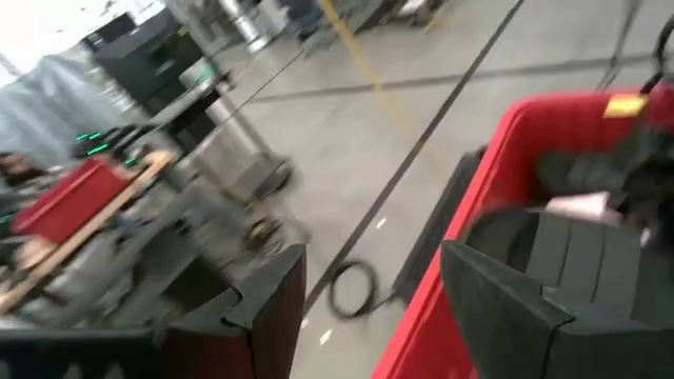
Measured in 3D, the distance from point column 461, row 328 to point column 144, row 259 is 2.11 meters.
The photo places point column 308, row 330 at a depth of 1.77 meters.
Weighing point column 461, row 328 against point column 407, row 353 for camera distance, the nearer is point column 461, row 328.
Point column 144, row 259 sits deeper in the scene than point column 559, row 296, by 1.79 meters.
Point column 407, row 353 and point column 308, row 330 sit about 1.53 meters from each other.
Measured from the camera, the farther of point column 131, row 317 and point column 238, row 204 is point column 238, row 204.
distance from point column 131, row 317 to point column 559, row 296 is roughly 2.59 meters
